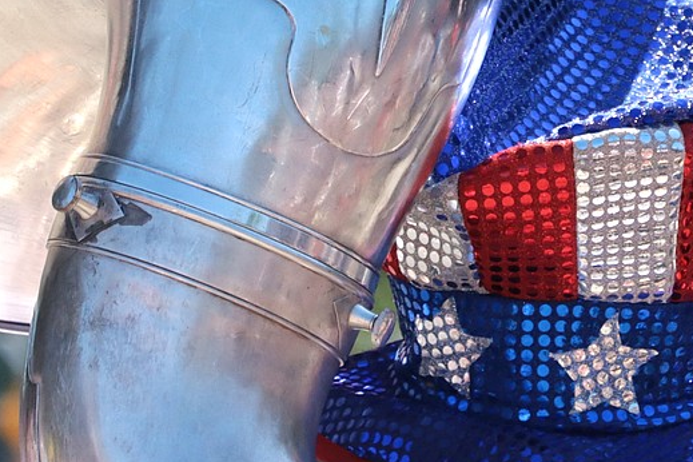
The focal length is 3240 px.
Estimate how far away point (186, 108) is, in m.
1.541
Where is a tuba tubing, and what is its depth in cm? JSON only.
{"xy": [257, 136], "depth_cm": 153.2}
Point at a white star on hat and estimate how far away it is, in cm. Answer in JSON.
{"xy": [604, 370], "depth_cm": 168.2}
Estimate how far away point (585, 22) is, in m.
1.757
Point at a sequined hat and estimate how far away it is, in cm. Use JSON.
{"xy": [614, 277], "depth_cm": 167.2}
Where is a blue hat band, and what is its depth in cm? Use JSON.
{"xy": [588, 357], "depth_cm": 168.2}
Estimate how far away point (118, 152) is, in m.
1.550
